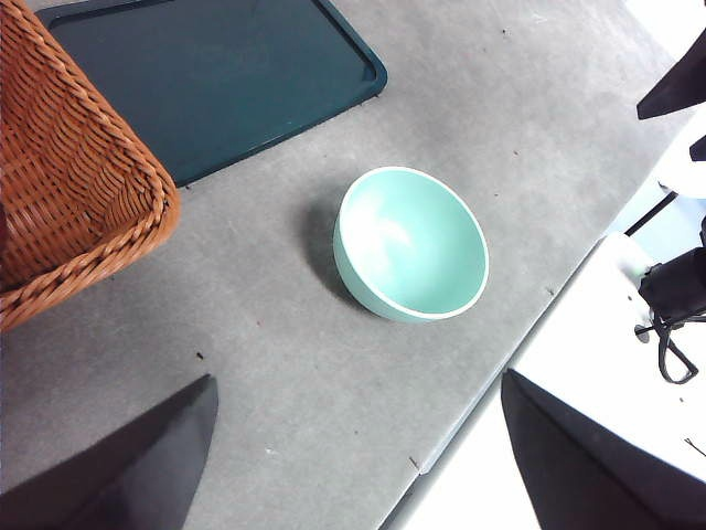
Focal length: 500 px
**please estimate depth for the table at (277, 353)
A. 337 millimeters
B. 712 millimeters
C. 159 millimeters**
A.

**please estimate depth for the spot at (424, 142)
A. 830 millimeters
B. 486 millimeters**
B.

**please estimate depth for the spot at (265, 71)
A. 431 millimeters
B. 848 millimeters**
A.

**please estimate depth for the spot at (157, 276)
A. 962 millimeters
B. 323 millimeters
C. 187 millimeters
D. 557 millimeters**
B.

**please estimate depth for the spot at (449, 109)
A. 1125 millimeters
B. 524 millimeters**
B.

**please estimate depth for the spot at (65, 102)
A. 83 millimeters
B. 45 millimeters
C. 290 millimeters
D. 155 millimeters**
C.

